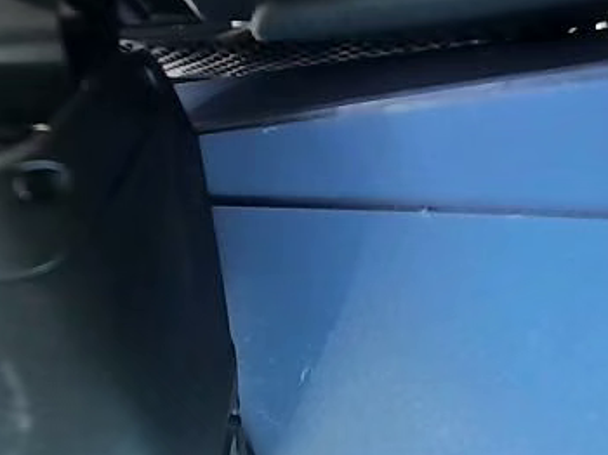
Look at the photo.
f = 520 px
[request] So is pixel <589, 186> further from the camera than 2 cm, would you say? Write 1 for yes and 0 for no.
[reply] 1
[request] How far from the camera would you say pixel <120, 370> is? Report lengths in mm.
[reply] approx. 55 mm
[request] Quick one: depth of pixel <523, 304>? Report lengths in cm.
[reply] approx. 5.3 cm
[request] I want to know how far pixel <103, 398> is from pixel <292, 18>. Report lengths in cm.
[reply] approx. 4.7 cm
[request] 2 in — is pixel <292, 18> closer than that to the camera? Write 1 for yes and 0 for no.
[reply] 0
